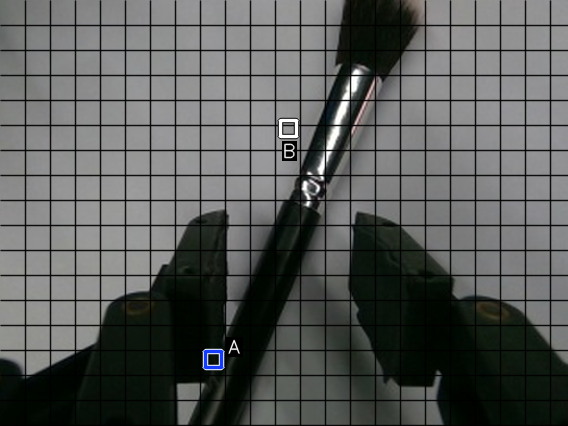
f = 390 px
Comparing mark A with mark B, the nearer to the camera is mark A.
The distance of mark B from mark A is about 3.1 in.
